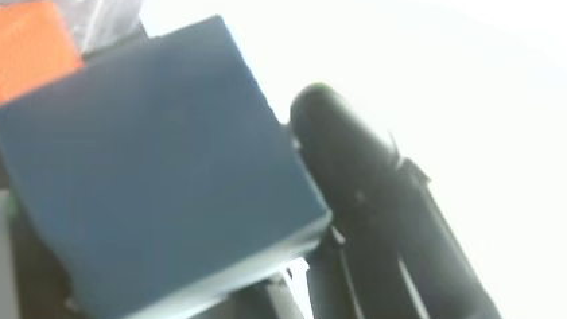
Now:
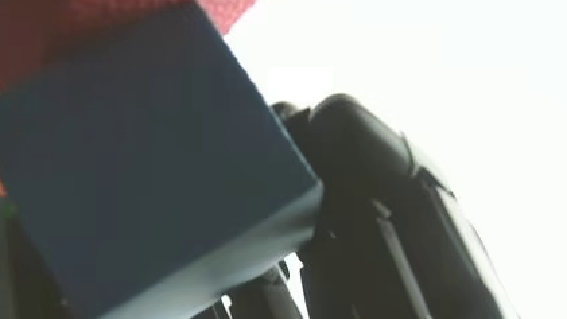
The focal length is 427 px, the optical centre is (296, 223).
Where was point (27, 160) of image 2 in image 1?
moved
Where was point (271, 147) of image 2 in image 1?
moved
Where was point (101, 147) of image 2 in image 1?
moved
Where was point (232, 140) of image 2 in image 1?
moved
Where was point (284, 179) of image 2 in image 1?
moved
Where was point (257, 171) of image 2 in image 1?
moved
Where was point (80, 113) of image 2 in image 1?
moved
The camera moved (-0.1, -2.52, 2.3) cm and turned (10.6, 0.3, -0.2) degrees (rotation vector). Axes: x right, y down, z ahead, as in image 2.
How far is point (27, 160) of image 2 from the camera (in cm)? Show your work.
Match in image 1: it moved, so can't triangulate
Depth ~ 8.7 cm
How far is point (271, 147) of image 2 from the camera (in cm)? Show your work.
Match in image 1: it moved, so can't triangulate
Depth ~ 8.9 cm
